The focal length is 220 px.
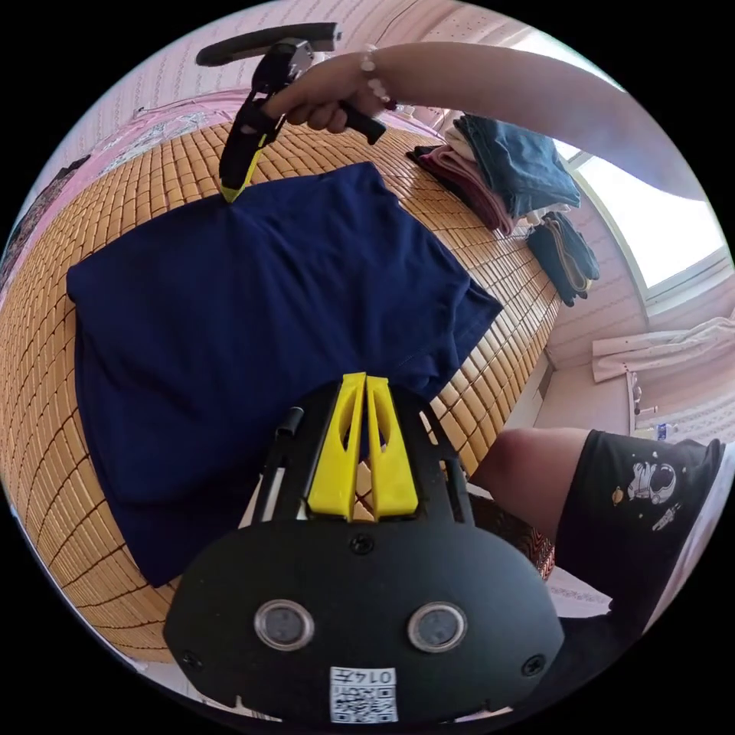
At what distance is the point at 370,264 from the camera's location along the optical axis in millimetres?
134

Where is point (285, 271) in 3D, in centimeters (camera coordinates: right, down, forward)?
(-5.0, -6.1, 11.2)

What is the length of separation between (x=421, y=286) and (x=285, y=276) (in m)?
0.10

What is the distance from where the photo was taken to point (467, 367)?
15.0 centimetres

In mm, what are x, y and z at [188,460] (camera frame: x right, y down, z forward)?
(-83, 38, 73)

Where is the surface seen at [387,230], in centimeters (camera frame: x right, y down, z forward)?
(1.3, -11.6, 14.9)

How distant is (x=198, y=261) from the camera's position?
0.09m

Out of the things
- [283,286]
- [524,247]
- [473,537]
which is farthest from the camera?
[524,247]

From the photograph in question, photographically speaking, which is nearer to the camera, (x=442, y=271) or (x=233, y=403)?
(x=233, y=403)

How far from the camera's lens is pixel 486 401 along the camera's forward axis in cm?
15.4

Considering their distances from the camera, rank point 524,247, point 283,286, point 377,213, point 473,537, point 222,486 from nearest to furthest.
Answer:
point 473,537
point 222,486
point 283,286
point 377,213
point 524,247

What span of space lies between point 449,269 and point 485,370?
9.0 cm

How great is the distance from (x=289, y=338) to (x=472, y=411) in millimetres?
128

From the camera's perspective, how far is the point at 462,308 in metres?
0.16

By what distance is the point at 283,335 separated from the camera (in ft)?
0.34

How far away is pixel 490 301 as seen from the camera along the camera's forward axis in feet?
0.60

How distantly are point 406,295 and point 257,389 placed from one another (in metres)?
0.11

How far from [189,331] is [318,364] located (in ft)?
0.23

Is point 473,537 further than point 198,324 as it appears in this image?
No

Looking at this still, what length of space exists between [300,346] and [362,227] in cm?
10.7

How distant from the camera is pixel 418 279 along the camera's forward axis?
151mm

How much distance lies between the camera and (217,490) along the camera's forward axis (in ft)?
0.26

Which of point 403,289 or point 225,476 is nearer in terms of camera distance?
point 225,476
